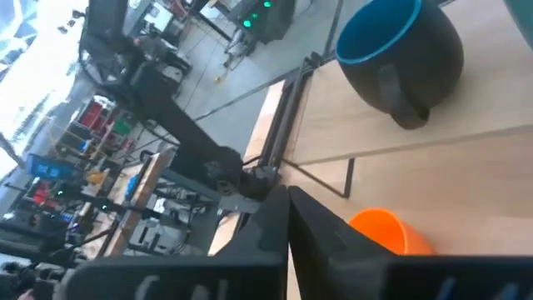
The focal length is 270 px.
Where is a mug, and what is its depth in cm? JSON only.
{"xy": [400, 55], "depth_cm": 22.2}
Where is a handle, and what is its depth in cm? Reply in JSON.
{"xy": [410, 112], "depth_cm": 23.9}
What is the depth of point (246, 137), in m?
3.07
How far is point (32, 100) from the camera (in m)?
4.36
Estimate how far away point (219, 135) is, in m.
3.67
